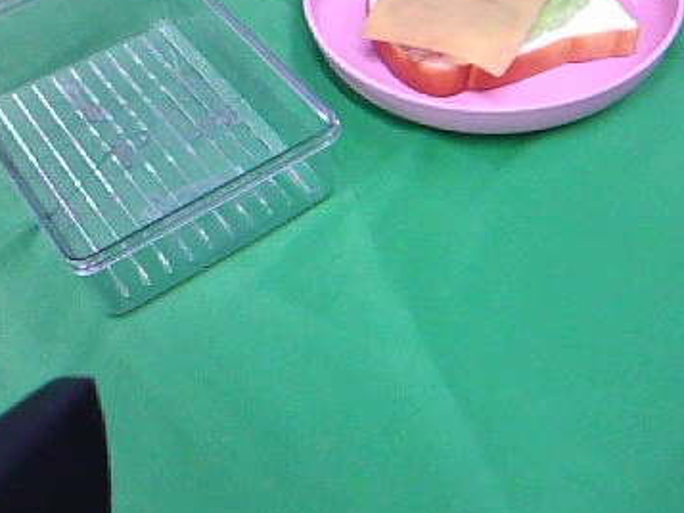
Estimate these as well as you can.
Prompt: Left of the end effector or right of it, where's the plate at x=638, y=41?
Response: Relative to my fingers, the plate at x=638, y=41 is on my right.

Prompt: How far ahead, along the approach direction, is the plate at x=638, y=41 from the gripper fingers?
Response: To be level with the plate at x=638, y=41, the gripper must still advance 40.6 cm.

